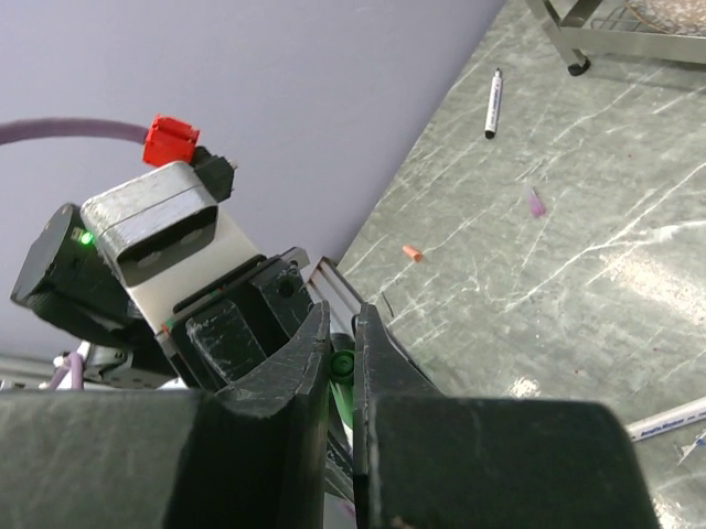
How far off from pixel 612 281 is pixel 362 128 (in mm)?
420

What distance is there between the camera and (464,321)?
507 mm

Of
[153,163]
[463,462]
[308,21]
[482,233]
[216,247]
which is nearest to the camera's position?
[463,462]

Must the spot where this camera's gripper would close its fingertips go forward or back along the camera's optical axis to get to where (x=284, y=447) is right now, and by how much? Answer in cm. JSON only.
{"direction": "back", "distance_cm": 9.8}

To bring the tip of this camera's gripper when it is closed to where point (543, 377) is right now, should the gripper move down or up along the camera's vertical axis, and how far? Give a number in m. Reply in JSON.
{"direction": "down", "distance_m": 0.094}

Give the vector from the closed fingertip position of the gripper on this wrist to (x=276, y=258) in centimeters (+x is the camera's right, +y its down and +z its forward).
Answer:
(-3.4, -2.0, 5.4)

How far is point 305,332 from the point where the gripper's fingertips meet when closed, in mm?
36

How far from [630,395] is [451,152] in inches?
15.17

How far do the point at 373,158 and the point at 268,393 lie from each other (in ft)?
2.15

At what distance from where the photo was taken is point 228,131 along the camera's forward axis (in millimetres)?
590

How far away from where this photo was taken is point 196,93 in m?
0.55

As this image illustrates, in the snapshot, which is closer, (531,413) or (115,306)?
(531,413)

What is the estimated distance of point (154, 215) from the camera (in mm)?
152

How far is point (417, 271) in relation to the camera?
589 millimetres

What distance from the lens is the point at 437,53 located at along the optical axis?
0.66m

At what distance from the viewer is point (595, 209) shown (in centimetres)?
43.7

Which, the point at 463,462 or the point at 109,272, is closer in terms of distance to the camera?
the point at 463,462

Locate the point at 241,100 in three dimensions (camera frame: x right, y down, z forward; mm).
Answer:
(-161, -216, 578)

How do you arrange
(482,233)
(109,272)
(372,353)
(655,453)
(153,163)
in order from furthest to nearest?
(482,233)
(655,453)
(109,272)
(153,163)
(372,353)

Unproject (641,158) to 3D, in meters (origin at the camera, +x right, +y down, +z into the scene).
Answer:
(0.275, -0.102, 0.420)

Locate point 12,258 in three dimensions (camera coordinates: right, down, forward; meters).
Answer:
(-0.451, -0.005, 0.554)

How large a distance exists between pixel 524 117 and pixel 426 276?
236mm

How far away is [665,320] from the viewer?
0.36 meters

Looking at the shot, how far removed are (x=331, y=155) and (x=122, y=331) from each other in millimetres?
465

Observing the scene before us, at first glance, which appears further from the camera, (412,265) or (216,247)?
(412,265)

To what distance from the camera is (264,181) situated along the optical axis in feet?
2.11

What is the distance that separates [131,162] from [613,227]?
1.869ft
